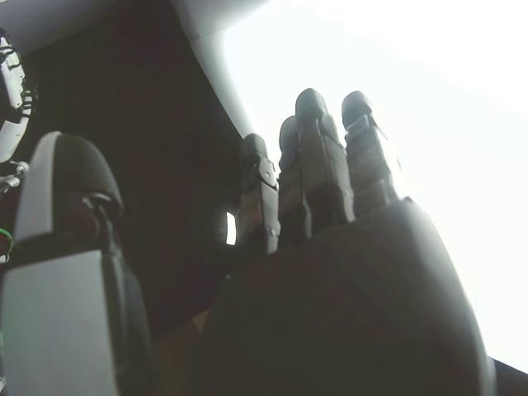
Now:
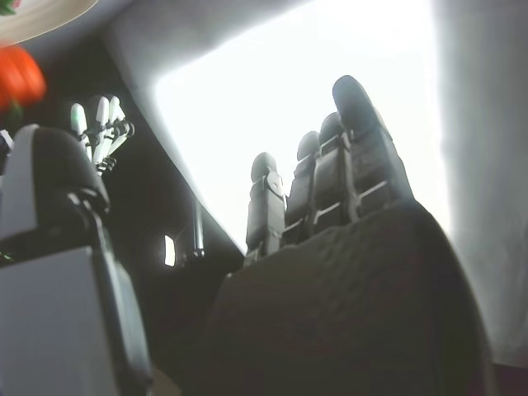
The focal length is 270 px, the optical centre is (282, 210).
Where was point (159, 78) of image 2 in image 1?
[224, 25]
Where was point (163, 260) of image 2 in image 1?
[225, 238]
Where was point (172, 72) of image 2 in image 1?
[239, 16]
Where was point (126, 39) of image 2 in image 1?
out of view
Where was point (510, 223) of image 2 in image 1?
out of view
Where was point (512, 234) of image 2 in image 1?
out of view
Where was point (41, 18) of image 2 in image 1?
out of view
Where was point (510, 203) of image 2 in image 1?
out of view
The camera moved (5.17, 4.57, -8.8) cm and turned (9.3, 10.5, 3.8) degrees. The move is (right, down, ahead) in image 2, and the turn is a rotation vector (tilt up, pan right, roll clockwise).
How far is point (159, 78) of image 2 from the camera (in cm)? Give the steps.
In image 1: (224, 25)
Lens distortion: small
Without the rotation = (224, 25) rotated by (-9.3, -10.5, -3.8) degrees = (167, 80)
Shift in x = 167 − 159 = 8 px, too small to triangulate
Depth ≈ 55.0 cm
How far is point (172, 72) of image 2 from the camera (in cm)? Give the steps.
In image 1: (239, 16)
Lens distortion: small
Without the rotation = (239, 16) rotated by (-9.3, -10.5, -3.8) degrees = (182, 73)
Shift in x = 182 − 172 = 10 px
Pixels from centre = 182 − 282 = -100 px
Depth = (focal length × move right − pixels from centre × move ahead) / shift = (270 × 5.17 − (-100) × (-8.8)) / 10 = (1395.9 − 880) / 10 = 515.9 / 10 = 51.6 cm
